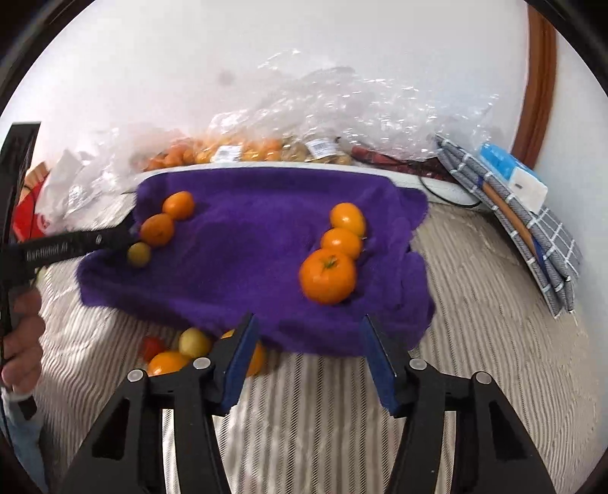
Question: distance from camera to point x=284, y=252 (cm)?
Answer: Depth: 22.7 cm.

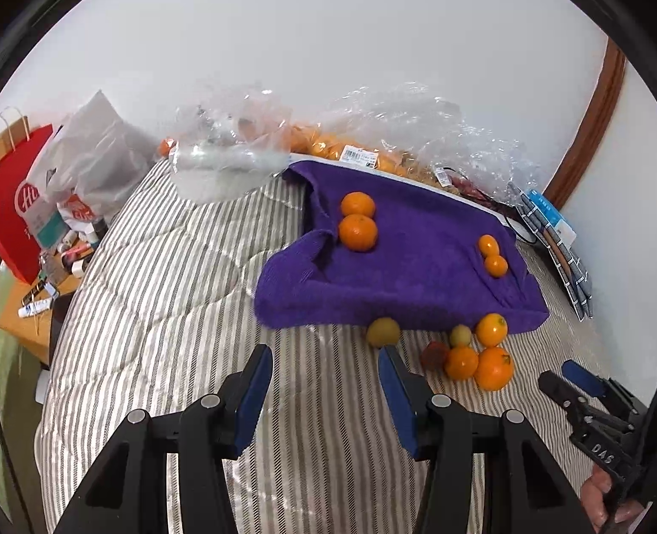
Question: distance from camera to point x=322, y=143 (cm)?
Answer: Depth: 40.1 cm.

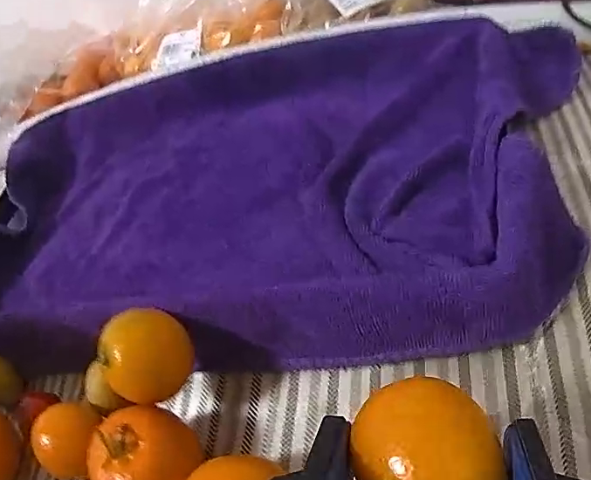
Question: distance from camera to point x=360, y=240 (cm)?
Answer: Depth: 22.4 cm.

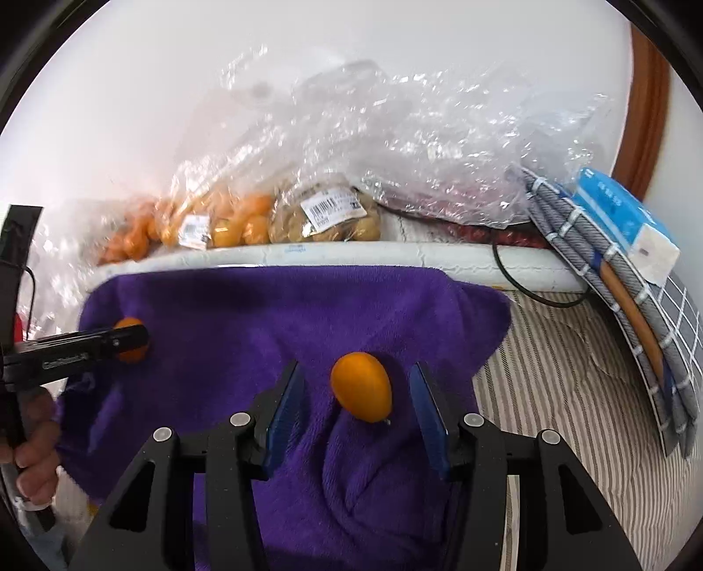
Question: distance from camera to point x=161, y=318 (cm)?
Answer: Depth: 20.6 cm.

